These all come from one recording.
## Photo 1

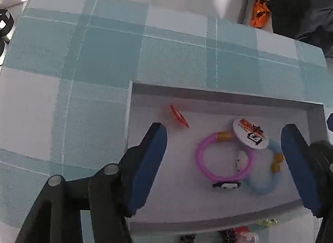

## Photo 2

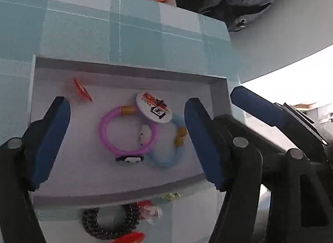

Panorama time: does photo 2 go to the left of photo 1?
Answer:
no
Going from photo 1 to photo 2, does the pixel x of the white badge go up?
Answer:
no
